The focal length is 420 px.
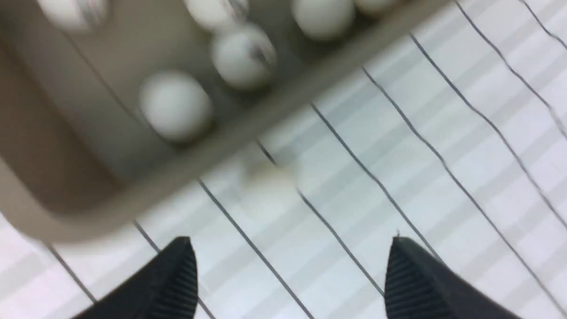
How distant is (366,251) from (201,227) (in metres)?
0.110

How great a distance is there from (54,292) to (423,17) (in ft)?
0.856

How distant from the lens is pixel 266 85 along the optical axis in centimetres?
28.9

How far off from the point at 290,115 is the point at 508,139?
0.196 metres

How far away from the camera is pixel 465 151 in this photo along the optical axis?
0.306m

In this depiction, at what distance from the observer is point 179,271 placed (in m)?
0.099

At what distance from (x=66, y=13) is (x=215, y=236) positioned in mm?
162

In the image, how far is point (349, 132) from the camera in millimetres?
297

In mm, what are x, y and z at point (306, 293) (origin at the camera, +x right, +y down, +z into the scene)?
(15, 87, 276)

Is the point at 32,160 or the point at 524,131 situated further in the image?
the point at 524,131

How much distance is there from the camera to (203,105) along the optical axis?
24.6cm

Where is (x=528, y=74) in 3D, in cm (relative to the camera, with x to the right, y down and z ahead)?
(18.5, -6.4, 32.3)

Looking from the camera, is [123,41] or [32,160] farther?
[123,41]

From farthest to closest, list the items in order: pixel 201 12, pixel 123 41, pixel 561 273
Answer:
pixel 561 273, pixel 123 41, pixel 201 12

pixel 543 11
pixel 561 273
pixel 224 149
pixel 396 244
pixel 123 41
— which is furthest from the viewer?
pixel 543 11

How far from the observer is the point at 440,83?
312 millimetres

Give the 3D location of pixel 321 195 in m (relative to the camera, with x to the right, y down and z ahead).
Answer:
(0.026, 0.025, 0.287)

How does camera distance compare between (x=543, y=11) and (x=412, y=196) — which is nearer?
(x=412, y=196)

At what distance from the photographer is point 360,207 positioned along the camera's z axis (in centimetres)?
29.0

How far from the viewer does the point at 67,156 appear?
0.240 m

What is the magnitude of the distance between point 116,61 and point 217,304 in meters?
0.169

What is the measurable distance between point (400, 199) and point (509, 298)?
103mm

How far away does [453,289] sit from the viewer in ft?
0.282
